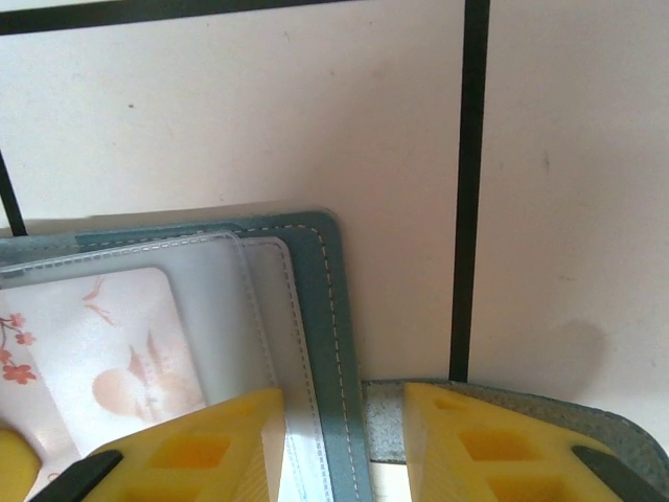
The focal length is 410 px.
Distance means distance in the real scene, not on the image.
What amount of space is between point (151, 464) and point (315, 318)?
3.9cm

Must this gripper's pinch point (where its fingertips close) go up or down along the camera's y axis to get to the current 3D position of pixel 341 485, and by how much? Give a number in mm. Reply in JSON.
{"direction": "down", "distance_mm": 23}

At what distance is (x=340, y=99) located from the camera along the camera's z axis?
0.245ft

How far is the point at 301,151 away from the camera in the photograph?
0.258ft

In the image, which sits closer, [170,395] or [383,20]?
[383,20]

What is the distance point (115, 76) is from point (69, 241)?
3.7 cm

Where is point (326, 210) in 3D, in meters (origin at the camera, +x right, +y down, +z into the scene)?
(-0.001, -0.009, 0.082)

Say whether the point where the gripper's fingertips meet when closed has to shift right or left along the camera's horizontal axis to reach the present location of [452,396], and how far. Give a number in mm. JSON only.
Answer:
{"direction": "right", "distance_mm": 21}

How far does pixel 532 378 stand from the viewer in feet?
0.288

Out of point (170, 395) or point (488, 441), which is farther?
point (170, 395)

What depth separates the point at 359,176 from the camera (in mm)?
79

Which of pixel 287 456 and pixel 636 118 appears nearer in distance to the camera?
pixel 636 118

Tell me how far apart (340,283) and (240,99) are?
4.0cm

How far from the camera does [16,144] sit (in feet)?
0.286

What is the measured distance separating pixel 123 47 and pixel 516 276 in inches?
3.43

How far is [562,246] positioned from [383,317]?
3.8 cm

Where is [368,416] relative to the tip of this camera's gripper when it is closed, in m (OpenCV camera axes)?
(0.006, 0.003, 0.004)

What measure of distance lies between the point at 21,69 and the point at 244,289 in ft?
0.204

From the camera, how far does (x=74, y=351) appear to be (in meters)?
0.092

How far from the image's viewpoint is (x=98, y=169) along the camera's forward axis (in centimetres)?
8.6

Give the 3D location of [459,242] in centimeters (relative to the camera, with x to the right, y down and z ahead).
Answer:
(2.4, -0.3, 8.0)

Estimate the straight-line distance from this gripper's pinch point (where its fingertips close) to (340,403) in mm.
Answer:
1

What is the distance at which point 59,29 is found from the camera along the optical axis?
0.255ft

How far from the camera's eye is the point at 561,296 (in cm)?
8.1

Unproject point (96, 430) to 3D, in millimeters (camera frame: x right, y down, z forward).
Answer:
(-57, 42, 99)
